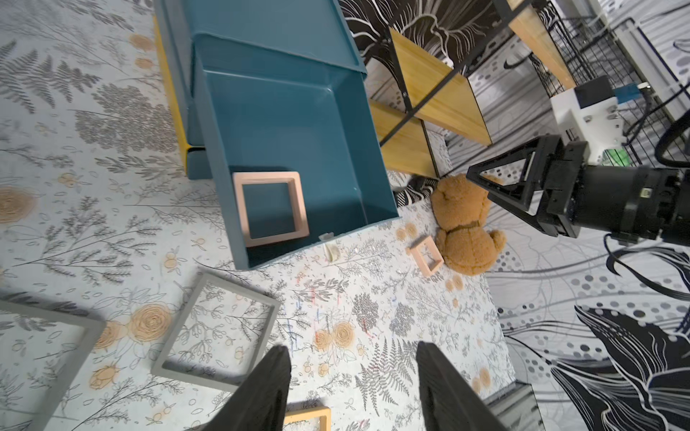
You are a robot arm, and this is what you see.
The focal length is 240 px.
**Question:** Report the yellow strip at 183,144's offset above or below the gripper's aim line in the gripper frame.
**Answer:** 25 millimetres up

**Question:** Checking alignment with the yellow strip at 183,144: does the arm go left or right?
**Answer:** Left

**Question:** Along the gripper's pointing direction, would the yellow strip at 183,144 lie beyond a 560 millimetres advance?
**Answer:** No

